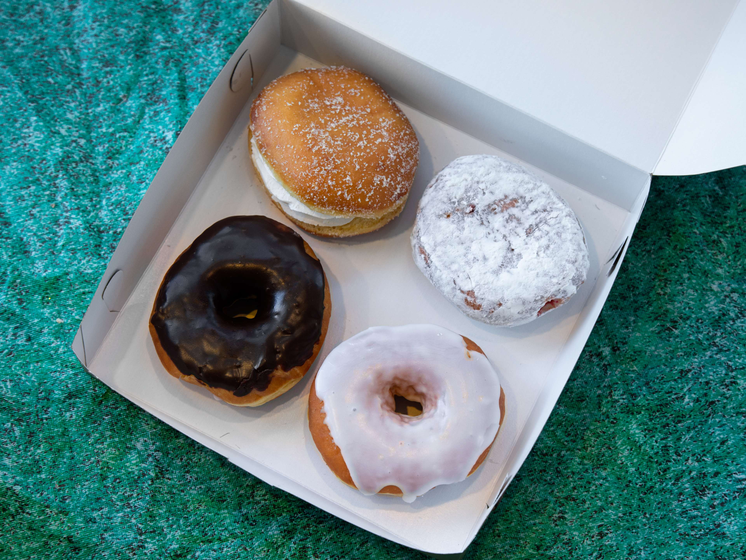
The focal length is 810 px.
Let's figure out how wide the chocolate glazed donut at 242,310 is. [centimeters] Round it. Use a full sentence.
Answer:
The span of the chocolate glazed donut at 242,310 from edge to edge is 8 centimeters.
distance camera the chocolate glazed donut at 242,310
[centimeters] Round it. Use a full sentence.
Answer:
The chocolate glazed donut at 242,310 sits 41 centimeters from the camera.
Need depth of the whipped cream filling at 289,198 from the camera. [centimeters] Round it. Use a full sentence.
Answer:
The estimated depth of the whipped cream filling at 289,198 from the camera is 39 centimeters.
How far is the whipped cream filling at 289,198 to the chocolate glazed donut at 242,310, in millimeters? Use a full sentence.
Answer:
Between the whipped cream filling at 289,198 and the chocolate glazed donut at 242,310, the distance is 63 millimeters.
